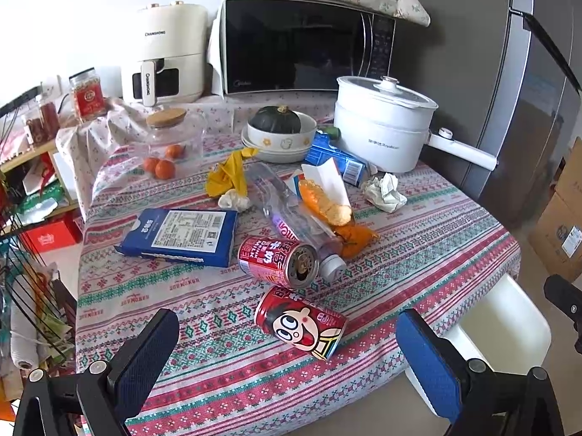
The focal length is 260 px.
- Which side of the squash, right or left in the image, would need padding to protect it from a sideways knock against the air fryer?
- left
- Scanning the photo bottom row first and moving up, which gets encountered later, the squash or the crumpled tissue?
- the squash
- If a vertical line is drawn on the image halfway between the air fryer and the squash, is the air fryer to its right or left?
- left
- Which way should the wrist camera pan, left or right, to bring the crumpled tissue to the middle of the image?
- right
